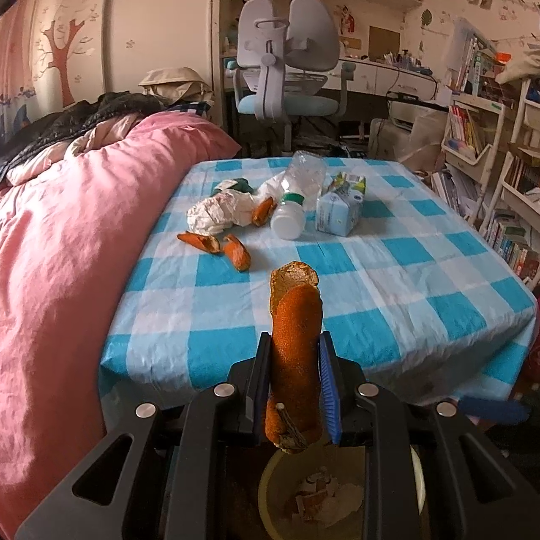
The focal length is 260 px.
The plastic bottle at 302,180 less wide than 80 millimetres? Yes.
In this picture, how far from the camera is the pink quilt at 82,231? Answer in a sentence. The camera is separated from the pink quilt at 82,231 by 239 millimetres.
